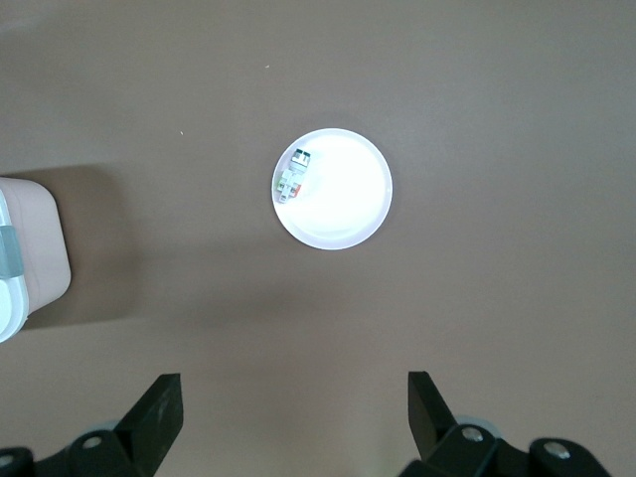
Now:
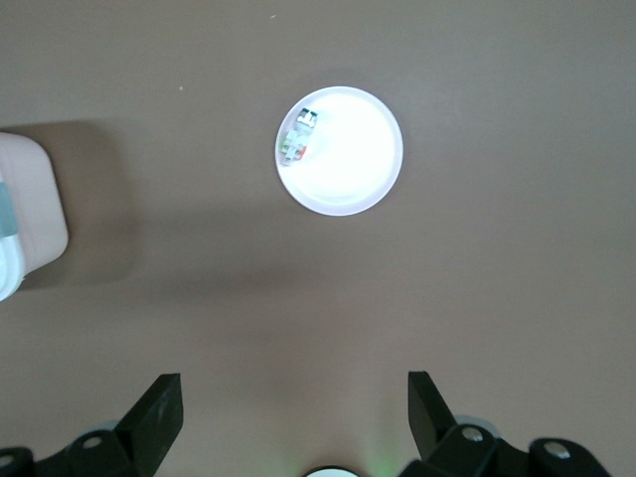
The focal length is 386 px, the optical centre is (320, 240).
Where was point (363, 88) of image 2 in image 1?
[353, 130]
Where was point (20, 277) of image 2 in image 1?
[24, 317]
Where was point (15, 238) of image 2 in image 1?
[21, 278]
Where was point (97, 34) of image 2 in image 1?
[104, 85]
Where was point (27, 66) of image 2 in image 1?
[38, 116]
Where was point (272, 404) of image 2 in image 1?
[272, 440]
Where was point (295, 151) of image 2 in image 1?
[290, 189]
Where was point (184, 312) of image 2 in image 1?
[184, 348]
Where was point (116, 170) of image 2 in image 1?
[119, 210]
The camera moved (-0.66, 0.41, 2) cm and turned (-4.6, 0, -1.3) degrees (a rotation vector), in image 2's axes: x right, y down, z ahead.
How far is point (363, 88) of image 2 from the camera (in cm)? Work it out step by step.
Match in image 1: (353, 130)
Lens distortion: small
Corrected for the turn = (353, 130) rotated by (4.6, 0, 1.3) degrees = (357, 96)
Disparity in y = 96 - 88 = 8 px, too small to triangulate
Depth by eye: about 55.4 cm
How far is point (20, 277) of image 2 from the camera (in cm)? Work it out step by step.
Match in image 1: (24, 317)
Lens distortion: small
Corrected for the turn = (24, 317) rotated by (4.6, 0, 1.3) degrees = (26, 279)
Disparity in x = 26 - 20 = 6 px, too small to triangulate
Depth by eye: about 48.4 cm
